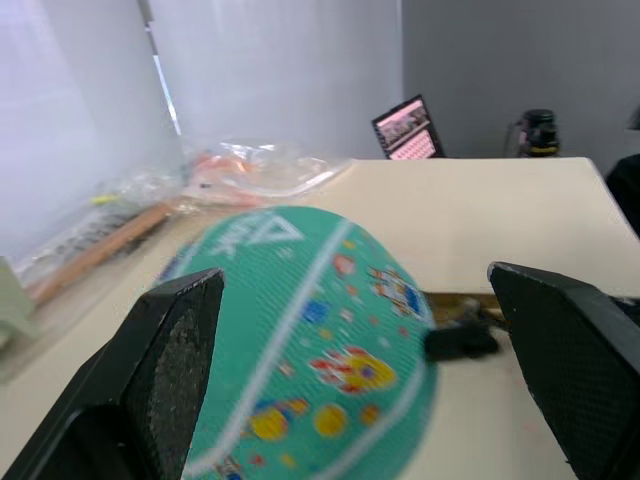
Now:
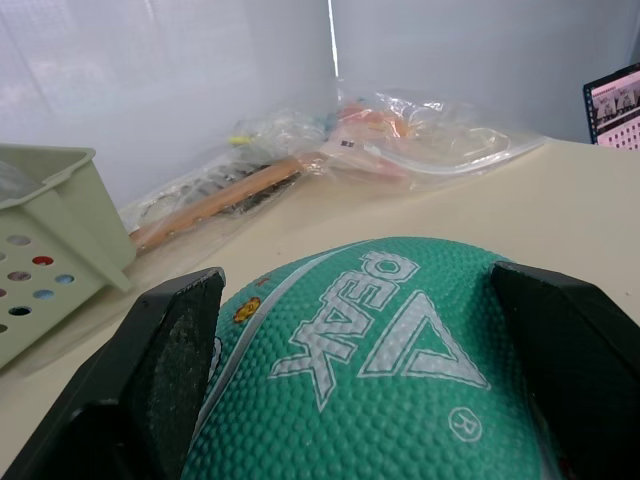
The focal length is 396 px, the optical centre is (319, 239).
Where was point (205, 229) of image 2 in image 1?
[96, 274]
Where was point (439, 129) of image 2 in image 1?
[276, 164]
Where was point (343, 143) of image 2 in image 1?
[202, 186]
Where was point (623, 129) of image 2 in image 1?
[405, 148]
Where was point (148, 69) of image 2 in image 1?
out of view
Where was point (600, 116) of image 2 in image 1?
[388, 141]
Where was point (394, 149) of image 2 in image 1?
[246, 181]
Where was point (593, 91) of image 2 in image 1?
[379, 124]
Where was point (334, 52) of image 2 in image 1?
[173, 113]
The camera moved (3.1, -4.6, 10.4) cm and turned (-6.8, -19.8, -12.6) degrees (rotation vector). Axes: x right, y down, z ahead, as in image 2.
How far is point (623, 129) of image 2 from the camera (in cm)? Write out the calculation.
In image 1: (405, 148)
Lens distortion: small
With the camera's turn undone = (405, 148) rotated by (6.8, 19.8, 12.6) degrees = (602, 120)
Shift in x = 602 - 623 = -21 px
Pixels from centre = 602 - 319 = 283 px
Depth = (focal length * move right - pixels from centre * move ahead) / shift = (396 * 3.1 - 283 * 10.4) / (-21) = (1227.6 - 2943.2) / (-21) = -1715.6 / (-21) = 81.7 cm
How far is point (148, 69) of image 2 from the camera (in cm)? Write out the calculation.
In image 1: out of view, so can't triangulate
Estimated depth ≈ 56.2 cm
